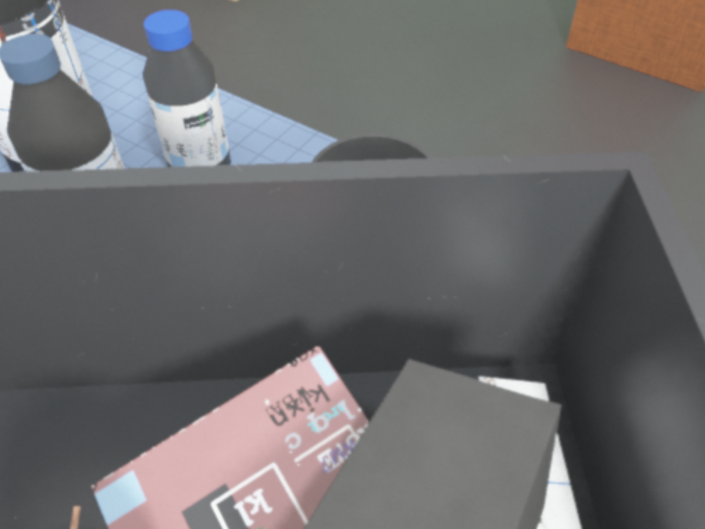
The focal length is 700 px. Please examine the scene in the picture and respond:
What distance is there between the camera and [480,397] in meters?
0.29

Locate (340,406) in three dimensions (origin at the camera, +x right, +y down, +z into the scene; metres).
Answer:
(-0.005, 0.066, 0.326)

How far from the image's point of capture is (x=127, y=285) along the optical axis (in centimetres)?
37.2

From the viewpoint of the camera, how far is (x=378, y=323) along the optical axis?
0.41 meters

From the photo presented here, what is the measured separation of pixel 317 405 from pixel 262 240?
86mm

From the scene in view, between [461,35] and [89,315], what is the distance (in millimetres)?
1645

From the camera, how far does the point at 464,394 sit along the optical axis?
0.29 m

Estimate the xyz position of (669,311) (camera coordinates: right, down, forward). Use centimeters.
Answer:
(13.3, 2.0, 28.8)

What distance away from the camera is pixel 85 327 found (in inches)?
15.67

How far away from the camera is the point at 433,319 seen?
16.01 inches

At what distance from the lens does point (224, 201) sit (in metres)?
0.33

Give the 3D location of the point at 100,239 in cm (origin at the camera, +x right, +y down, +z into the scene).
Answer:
(-12.2, -1.2, 34.4)

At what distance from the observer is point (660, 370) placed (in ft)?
0.98

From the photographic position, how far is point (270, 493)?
0.31 metres
